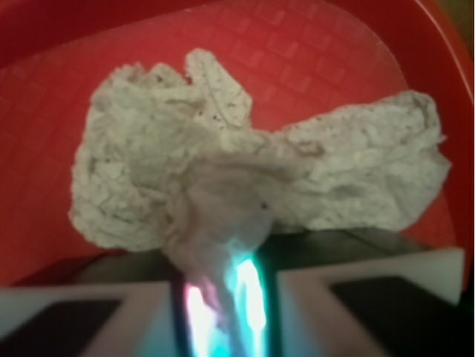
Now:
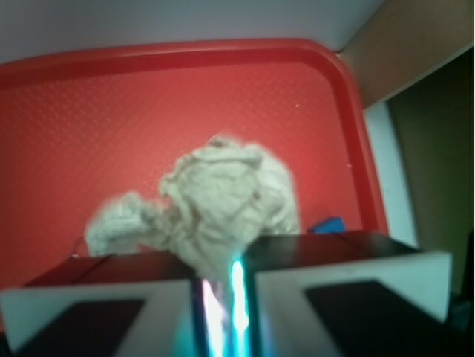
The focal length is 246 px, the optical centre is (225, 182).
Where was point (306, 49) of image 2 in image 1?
out of view
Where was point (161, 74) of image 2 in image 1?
out of view
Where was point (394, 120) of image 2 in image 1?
out of view
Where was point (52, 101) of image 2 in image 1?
out of view
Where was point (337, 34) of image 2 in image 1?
out of view
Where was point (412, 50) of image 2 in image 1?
out of view
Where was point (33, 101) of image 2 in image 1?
out of view
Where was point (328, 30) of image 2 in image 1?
out of view
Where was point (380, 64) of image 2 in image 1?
out of view
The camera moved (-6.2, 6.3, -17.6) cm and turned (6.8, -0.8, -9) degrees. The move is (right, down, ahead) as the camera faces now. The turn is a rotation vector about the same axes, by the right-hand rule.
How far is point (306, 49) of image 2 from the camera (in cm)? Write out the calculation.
Match in image 1: out of view, so can't triangulate
Depth ≈ 24.3 cm
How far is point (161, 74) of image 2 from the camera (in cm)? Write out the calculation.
Match in image 1: out of view, so can't triangulate
Depth ≈ 22.9 cm
